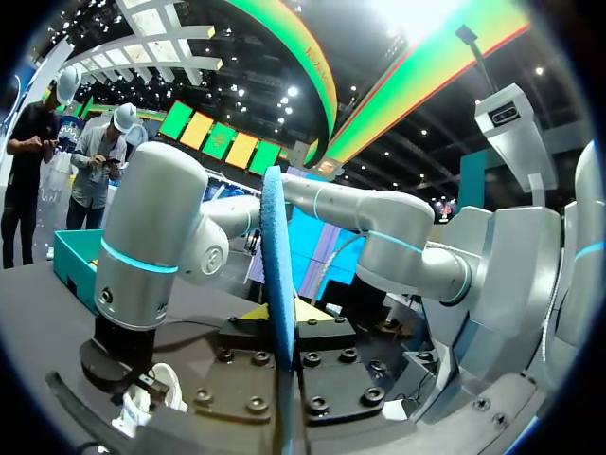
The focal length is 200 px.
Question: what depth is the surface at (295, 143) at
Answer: 20.9ft

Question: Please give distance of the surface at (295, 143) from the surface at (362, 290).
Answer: 17.7ft

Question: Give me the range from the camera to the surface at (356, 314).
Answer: 9.0ft

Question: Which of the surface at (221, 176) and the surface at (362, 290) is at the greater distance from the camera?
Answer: the surface at (221, 176)

